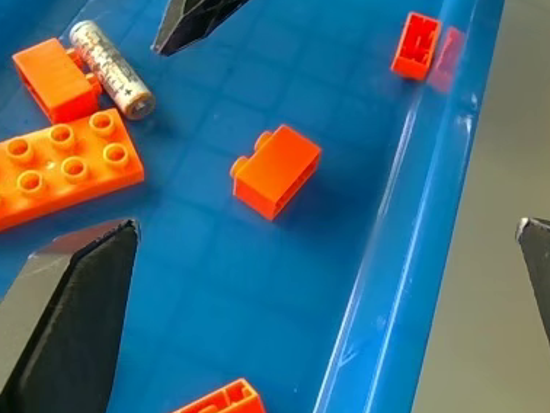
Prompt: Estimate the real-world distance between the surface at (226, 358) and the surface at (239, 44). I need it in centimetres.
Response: Approximately 13.4 cm.

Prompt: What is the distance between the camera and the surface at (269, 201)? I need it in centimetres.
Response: The depth is 19.8 cm.

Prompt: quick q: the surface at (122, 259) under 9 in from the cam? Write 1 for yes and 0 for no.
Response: 1

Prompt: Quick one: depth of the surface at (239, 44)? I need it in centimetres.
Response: The camera is 24.6 cm from the surface at (239, 44).

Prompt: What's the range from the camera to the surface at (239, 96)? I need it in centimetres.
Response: 23.3 cm, roughly.

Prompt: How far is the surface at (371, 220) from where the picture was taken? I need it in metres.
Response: 0.213 m or so.

